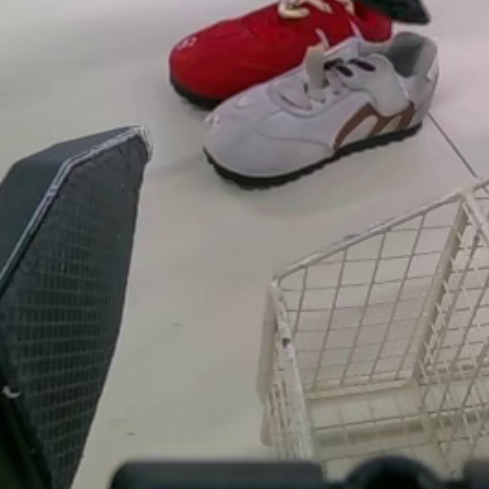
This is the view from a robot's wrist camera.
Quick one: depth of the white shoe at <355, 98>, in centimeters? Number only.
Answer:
44.1
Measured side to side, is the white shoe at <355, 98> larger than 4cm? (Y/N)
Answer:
Y
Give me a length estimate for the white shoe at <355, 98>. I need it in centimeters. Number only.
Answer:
16.2
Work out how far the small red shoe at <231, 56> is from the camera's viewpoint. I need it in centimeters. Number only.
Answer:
48.1
